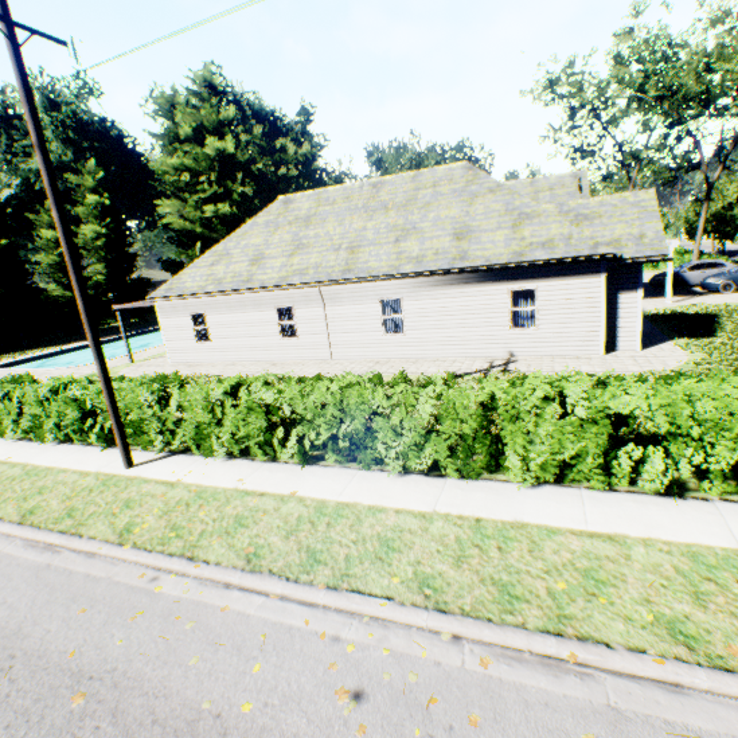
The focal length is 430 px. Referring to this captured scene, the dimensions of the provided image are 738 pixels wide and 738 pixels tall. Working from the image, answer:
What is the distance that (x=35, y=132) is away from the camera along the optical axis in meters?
8.25

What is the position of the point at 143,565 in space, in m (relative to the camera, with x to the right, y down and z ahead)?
(-3.49, 3.03, 6.72)

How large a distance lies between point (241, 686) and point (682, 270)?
32.2 m

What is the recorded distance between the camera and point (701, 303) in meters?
22.0

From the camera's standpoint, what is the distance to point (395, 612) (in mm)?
5098

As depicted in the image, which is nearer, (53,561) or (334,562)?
(334,562)

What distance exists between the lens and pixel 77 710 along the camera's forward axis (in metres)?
4.51

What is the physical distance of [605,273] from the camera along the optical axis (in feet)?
46.4

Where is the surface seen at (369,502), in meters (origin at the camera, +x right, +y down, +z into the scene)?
(0.00, 2.30, 7.47)

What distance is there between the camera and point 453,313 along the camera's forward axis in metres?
16.4

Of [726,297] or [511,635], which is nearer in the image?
[511,635]

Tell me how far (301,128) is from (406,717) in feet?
268

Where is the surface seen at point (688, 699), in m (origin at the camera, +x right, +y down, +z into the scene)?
(2.91, 3.00, 3.90)

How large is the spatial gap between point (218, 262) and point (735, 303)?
25666 mm

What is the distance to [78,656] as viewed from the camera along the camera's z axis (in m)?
5.17

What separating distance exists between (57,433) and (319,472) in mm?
8359

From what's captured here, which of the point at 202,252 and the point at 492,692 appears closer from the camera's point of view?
the point at 492,692

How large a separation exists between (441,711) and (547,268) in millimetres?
13790

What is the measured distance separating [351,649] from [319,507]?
2.85 meters

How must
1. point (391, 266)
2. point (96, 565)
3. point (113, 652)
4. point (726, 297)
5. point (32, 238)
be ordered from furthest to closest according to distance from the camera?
point (32, 238) > point (726, 297) > point (391, 266) > point (96, 565) > point (113, 652)

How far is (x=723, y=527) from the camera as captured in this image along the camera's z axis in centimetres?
582

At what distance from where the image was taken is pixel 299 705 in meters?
4.28

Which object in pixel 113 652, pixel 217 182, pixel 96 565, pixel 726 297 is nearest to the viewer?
pixel 113 652
